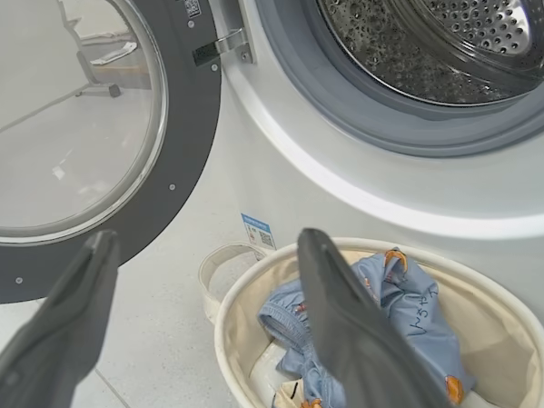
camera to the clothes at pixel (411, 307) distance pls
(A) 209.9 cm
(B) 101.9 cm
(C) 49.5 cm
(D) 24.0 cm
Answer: C
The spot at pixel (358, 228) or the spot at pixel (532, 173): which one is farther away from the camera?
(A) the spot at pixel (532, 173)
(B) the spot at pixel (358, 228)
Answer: B
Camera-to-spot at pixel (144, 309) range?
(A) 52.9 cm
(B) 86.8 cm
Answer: B
